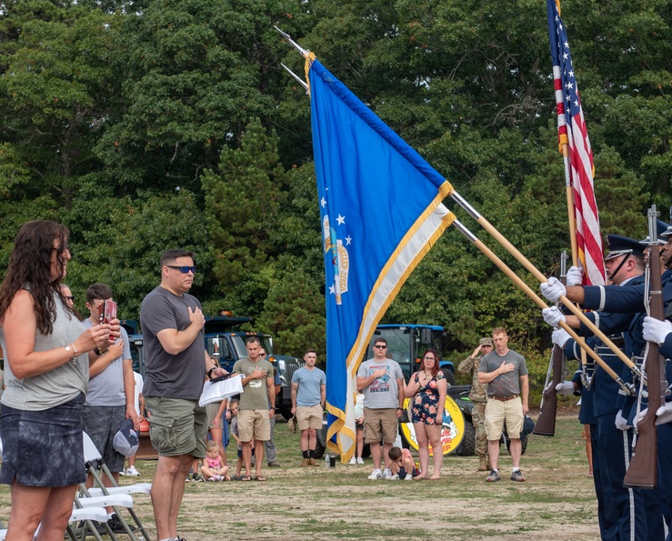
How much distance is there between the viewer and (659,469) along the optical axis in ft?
20.6

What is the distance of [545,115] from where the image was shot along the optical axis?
40.3 metres

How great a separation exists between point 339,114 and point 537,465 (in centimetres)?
960

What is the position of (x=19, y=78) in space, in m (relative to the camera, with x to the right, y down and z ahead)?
(-11.04, -6.69, 40.04)

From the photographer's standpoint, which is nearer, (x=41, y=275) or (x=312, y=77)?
(x=41, y=275)

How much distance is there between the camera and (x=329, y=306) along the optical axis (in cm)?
829

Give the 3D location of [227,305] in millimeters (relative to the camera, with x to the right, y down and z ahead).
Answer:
(-3489, 1114, 36906)

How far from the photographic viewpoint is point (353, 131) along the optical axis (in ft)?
27.9

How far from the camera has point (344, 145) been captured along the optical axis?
8.56 m

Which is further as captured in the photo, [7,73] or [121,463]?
[7,73]

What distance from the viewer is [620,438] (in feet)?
24.9

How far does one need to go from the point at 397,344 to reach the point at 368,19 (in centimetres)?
1845

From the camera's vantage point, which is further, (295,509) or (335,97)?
(295,509)

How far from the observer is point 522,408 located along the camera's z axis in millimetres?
15056

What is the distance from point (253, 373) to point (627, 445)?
8.84m

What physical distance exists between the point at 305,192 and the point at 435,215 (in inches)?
1175

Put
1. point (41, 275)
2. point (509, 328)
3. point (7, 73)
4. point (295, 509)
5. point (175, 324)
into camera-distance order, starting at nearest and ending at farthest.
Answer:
1. point (41, 275)
2. point (175, 324)
3. point (295, 509)
4. point (509, 328)
5. point (7, 73)

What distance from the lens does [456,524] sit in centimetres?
1002

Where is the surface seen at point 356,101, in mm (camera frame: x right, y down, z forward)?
(155, -1256, 8555)

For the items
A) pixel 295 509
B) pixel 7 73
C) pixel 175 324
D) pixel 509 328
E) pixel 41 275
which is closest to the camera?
pixel 41 275

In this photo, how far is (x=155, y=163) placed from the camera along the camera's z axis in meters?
41.4

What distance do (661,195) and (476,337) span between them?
775cm

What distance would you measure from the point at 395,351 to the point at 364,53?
17970 millimetres
